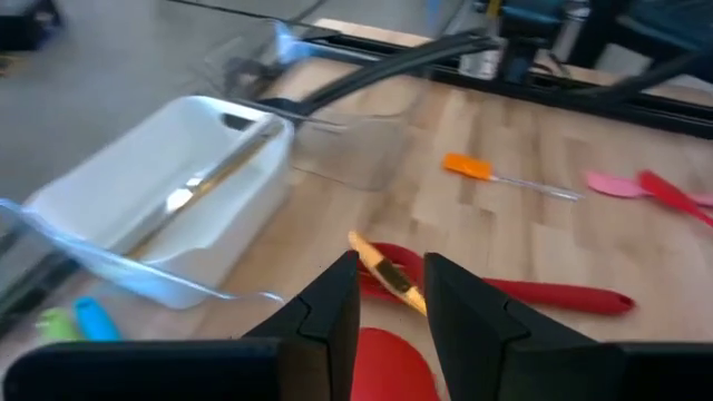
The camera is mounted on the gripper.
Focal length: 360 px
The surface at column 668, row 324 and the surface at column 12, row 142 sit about 97.0 inches from each other.
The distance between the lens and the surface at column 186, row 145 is 16.0 inches.
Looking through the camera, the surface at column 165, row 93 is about 83.4 inches away.
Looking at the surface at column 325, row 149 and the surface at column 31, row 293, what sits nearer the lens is the surface at column 31, row 293.
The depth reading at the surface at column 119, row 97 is 80.9 inches.
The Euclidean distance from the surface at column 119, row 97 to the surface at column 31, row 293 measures 86.2 inches.
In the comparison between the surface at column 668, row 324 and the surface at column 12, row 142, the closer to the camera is the surface at column 668, row 324.
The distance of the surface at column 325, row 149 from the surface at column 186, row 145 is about 6.5 inches.
